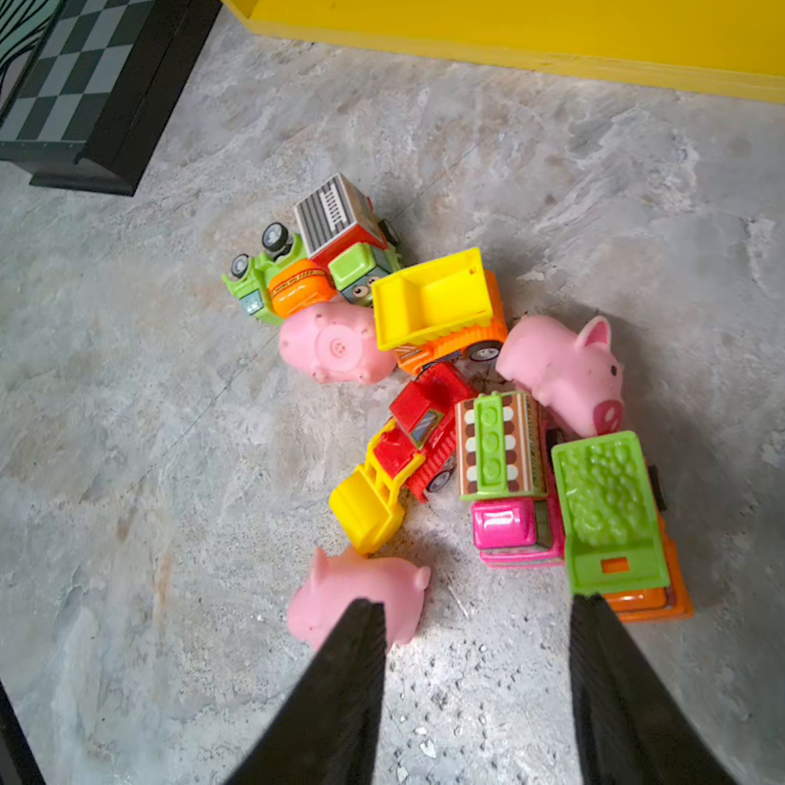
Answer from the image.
Quick one: lateral offset from the jaws to the pink pig at 564,366? No need to be exact. Right 28 millimeters
Robot, how far forward along the approach axis is the pink pig at 564,366 from your fingertips? No need to be exact. 65 millimeters
